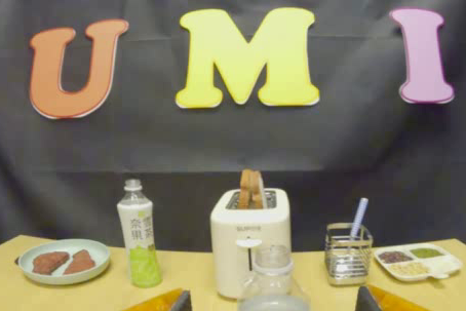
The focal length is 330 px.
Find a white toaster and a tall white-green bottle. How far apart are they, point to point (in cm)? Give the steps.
White toaster: pixel (249, 237), depth ≈ 47.9 cm
Tall white-green bottle: pixel (138, 232), depth ≈ 50.9 cm
Difference in the image plane ≈ 19.3 cm
Depth difference = 50.9 - 47.9 = 3.0 cm
Straight-line distance = √(difference in the image plane² + depth difference²) = √(19.3² + 3.0²) = 19.5 cm
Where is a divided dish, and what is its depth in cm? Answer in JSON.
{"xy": [417, 262], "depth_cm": 59.5}
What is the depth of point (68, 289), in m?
0.47
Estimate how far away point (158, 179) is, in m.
0.76
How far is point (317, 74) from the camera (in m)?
0.77
